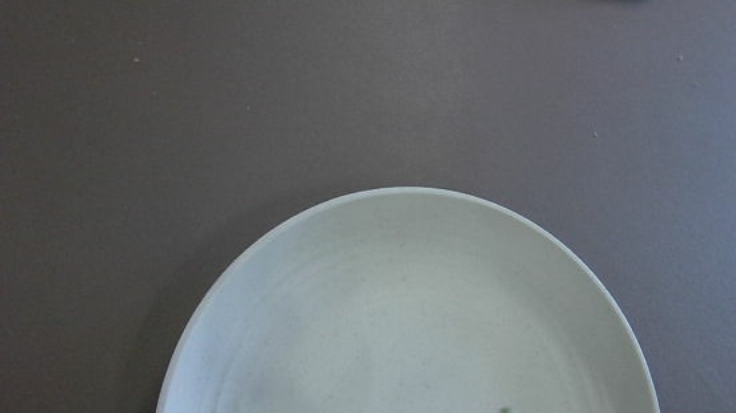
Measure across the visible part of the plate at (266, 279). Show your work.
Real size ≈ 19.3 cm
Edge pixels: (164, 379), (651, 379)
Size in pixels = 651 - 164 = 487 px
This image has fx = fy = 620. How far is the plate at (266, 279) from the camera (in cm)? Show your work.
Depth = focal length · real size / size in pixels = 620 · 19.3 / 487 = 24.6 cm
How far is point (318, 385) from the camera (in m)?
0.243
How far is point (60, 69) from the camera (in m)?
0.252
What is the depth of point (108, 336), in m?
0.230
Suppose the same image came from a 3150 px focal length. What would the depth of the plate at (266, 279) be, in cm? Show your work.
Depth = focal length · real size / size in pixels = 3150 · 19.3 / 487 = 124.8 cm
